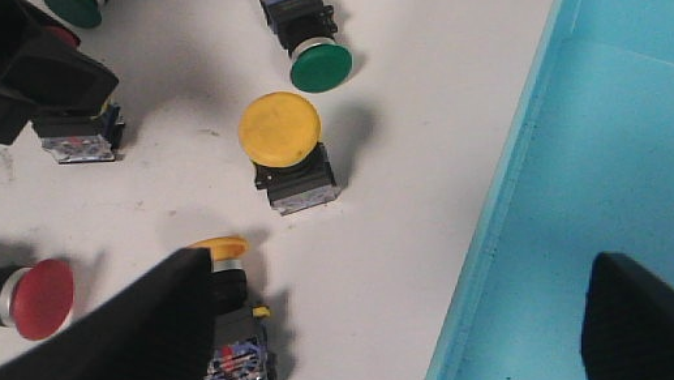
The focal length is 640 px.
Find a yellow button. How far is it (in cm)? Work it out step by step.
Position in the image: (279, 131)
Edges: (239, 129), (320, 129)
Apparent size = 320 - 239 = 81 px
True size ≈ 3.8 cm
Depth = focal length × true size / apparent size = 640 × 3.8 / 81 = 30.0 cm
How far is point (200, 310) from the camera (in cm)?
10.6
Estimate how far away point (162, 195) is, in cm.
37.1
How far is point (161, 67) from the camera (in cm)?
40.9
